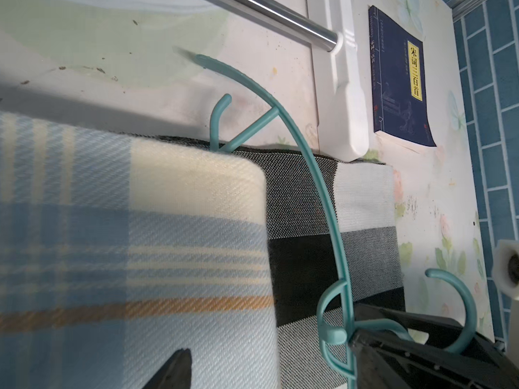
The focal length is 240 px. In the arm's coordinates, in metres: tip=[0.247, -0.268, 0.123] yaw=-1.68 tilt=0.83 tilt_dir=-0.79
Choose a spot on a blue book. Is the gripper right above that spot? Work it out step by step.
Blue book: pixel (397, 58)
Going straight down, the gripper lands at: (222, 322)
Error right in the image ≈ 0.299 m
Error up in the image ≈ 0.318 m
Image right, in the arm's axes = (cos(yaw), sin(yaw)) = (cos(-1.68), sin(-1.68)) = (-0.109, -0.994)
Image up, in the arm's axes = (-sin(yaw), cos(yaw)) = (0.994, -0.109)
Move = error right · image right + error up · image up = 0.299 · (-0.109, -0.994) + 0.318 · (0.994, -0.109) = (0.284, -0.332) m
New position = tip + move = (0.247, -0.268) + (0.284, -0.332) = (0.531, -0.600) m
Distance to move = √(0.284² + (-0.332)²) = 0.437 m
Lined up (within 0.02 m)? 0.437 ≥ 0.02, so no
